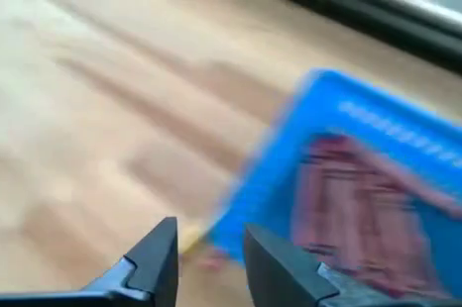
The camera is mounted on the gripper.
Q: how far forward must the claw go to be level with the blue basket at column 450, row 156
Measure in m. Tell me briefly.
A: 0.062 metres ahead.
Q: In the gripper's own frame, what is the left/right and up/down move toward the blue basket at column 450, row 156 (m)? Answer in a sentence.
A: Shift it 0.124 metres right and 0.008 metres up.
